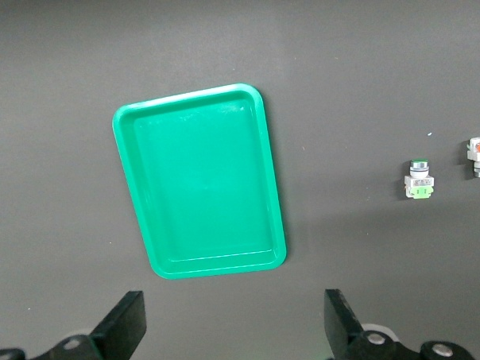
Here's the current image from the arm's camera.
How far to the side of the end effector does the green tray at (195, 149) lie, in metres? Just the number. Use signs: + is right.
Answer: -0.098
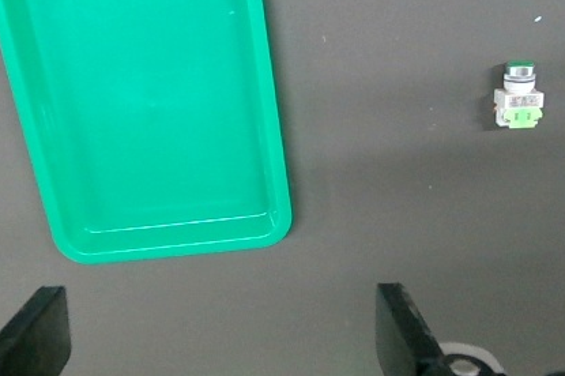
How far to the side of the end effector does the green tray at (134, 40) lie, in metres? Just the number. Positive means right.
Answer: -0.116
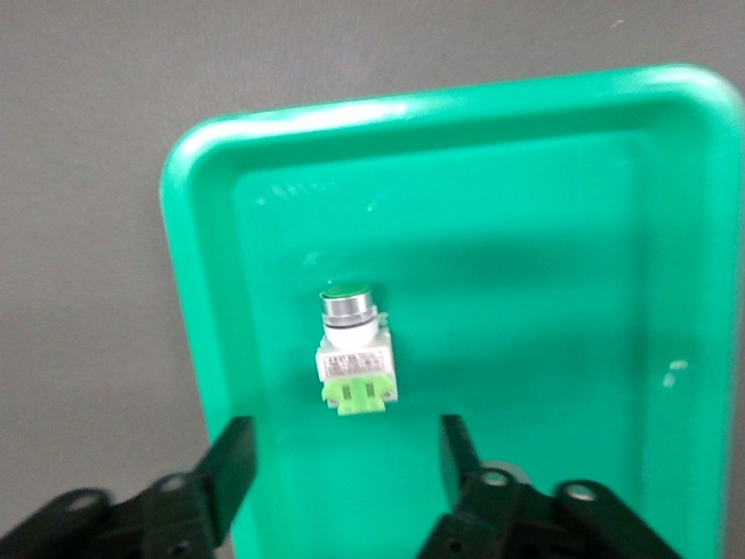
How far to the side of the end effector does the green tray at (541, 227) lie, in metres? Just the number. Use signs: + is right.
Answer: +0.096
